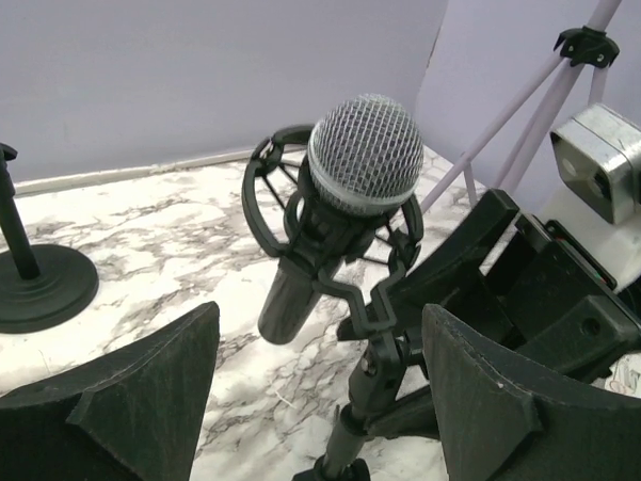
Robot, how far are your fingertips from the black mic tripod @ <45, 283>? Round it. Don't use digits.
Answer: thirty-eight centimetres
